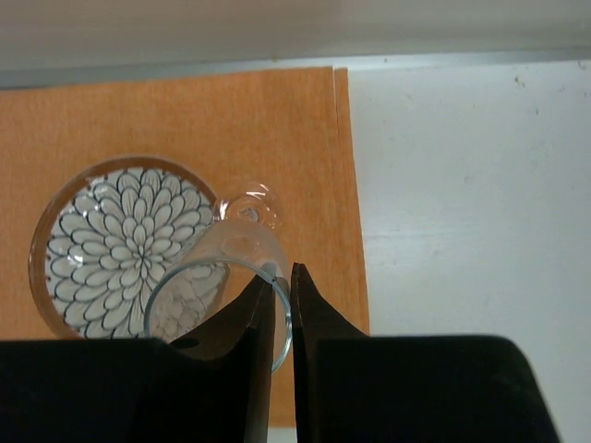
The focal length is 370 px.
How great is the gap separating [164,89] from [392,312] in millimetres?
353

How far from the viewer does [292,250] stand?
38.9cm

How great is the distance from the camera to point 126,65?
0.431m

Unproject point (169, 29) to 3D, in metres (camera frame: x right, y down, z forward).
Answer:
(-0.134, -0.204, 0.379)

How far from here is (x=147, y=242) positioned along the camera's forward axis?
1.267 ft

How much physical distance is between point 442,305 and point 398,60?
0.947 ft

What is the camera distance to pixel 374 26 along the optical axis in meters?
0.397

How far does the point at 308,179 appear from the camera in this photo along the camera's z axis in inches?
15.57

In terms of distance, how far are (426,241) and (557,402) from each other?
21.2cm

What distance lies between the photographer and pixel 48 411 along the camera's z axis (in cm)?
3.0

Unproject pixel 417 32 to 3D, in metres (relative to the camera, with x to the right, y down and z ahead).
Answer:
(0.135, -0.215, 0.405)

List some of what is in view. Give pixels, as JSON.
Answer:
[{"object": "clear stemmed glass", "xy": [231, 277]}]

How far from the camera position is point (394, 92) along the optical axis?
0.426 meters

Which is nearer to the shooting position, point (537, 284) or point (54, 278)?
point (54, 278)

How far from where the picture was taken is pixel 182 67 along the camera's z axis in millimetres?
427

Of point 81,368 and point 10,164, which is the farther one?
point 10,164

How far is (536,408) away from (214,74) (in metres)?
0.452

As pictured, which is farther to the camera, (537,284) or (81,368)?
(537,284)
